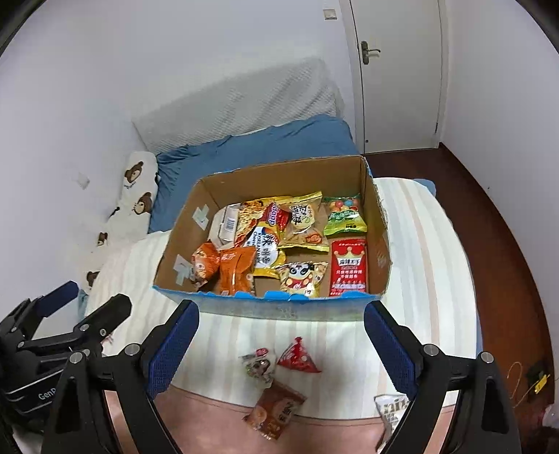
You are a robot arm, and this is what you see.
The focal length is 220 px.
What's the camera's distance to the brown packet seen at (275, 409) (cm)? 24.2
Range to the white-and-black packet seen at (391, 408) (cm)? 20.3
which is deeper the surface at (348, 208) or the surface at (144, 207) surface at (144, 207)
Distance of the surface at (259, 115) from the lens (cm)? 113.1
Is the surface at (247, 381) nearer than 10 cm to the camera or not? Nope.
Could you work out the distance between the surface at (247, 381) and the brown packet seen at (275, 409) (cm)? 6.4
